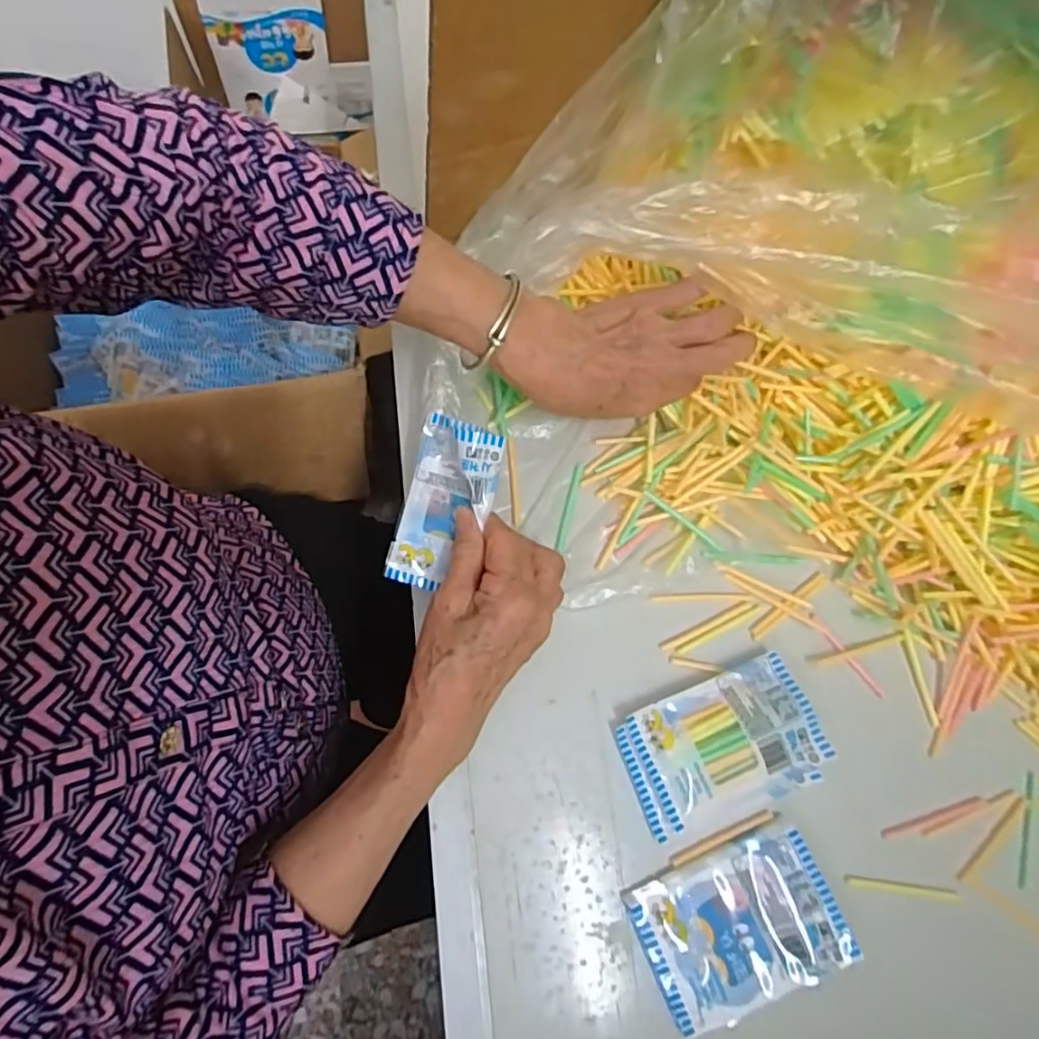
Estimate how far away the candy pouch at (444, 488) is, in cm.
36.7
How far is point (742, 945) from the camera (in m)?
0.33
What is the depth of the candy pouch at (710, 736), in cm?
35.9
